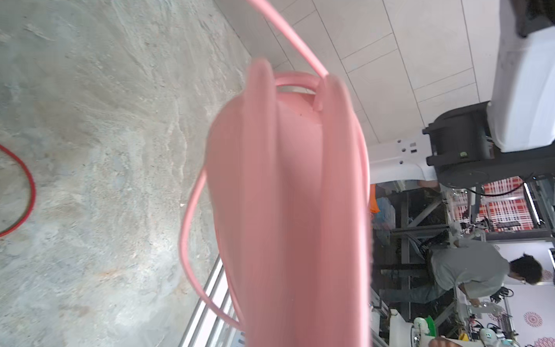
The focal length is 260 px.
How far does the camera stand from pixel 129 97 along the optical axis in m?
0.404

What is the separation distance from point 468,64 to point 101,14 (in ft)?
2.339

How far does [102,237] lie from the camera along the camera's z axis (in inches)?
13.56

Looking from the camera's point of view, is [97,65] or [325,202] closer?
[325,202]

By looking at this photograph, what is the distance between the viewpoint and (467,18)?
51.5cm

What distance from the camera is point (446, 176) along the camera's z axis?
1.107 ft

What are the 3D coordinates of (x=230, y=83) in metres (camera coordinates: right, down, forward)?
(-0.100, -0.181, 0.577)

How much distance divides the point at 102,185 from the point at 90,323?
0.153 metres

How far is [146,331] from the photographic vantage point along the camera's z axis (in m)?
0.361

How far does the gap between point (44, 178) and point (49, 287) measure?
11.2cm

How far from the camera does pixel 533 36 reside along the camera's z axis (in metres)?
0.171

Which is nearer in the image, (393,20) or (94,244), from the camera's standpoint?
(94,244)

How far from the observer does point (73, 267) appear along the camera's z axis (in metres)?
0.317

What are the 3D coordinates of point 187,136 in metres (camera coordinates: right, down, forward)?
(-0.154, -0.059, 0.467)

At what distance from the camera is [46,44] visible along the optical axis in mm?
340

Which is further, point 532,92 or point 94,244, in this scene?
point 94,244

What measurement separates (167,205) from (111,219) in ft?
0.250

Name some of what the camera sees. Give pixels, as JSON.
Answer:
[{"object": "pink headband", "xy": [289, 210]}]
